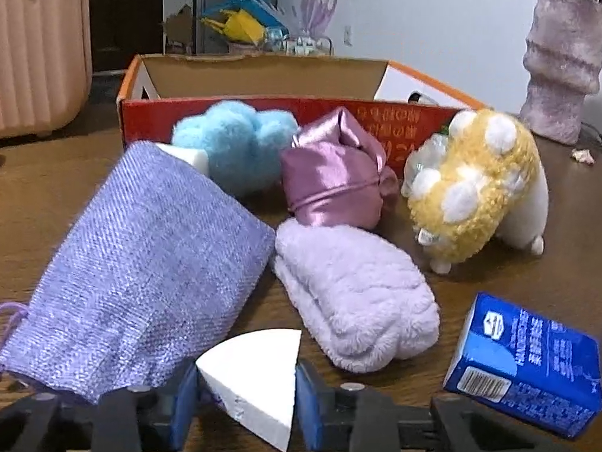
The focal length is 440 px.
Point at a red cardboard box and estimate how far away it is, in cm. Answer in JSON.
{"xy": [201, 76], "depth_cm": 49.9}
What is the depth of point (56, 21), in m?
0.359
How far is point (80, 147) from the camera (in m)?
0.410
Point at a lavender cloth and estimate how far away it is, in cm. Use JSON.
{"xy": [362, 299], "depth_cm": 17.1}
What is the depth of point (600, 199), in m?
0.382
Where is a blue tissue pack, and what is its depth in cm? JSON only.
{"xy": [527, 366], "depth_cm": 15.7}
